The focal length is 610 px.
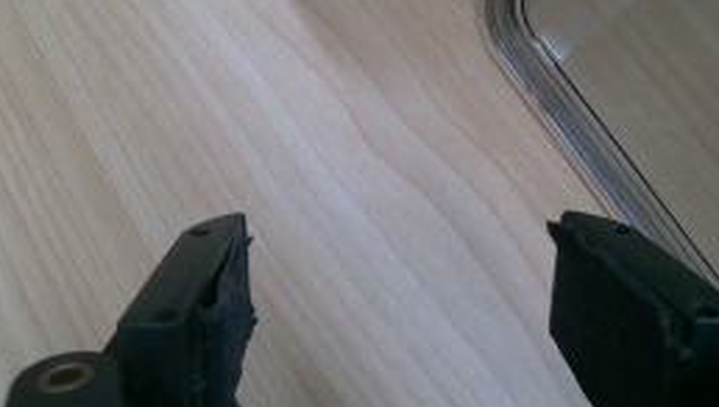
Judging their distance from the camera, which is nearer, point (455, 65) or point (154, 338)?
point (154, 338)

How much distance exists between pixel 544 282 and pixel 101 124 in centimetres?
13.3

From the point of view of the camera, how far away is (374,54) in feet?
0.632

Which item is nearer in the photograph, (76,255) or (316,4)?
(76,255)

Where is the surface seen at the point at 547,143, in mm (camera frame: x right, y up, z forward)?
(61, 19, 197)

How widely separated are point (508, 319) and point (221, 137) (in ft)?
0.315

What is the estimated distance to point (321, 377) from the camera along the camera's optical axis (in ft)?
0.504

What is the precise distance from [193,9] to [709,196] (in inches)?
7.01

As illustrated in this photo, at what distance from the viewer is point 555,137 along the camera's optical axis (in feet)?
0.651

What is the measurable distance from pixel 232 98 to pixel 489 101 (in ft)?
0.267

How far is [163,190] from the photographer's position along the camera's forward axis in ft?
0.526

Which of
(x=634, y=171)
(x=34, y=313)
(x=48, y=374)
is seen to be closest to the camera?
(x=48, y=374)

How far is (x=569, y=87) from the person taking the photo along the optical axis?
20.3 cm

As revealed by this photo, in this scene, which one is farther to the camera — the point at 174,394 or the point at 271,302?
the point at 271,302

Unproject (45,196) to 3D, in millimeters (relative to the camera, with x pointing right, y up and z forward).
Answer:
(-80, 2, 152)

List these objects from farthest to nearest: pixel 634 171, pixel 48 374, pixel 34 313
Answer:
1. pixel 634 171
2. pixel 34 313
3. pixel 48 374

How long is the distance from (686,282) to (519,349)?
0.328ft

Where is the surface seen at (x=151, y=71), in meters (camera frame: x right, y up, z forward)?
(-0.059, 0.038, 0.172)

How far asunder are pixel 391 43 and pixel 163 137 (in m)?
0.078

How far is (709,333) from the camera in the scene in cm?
6.7

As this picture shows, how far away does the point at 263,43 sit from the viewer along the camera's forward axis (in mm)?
184

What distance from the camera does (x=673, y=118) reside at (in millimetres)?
213

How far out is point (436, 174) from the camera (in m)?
0.183
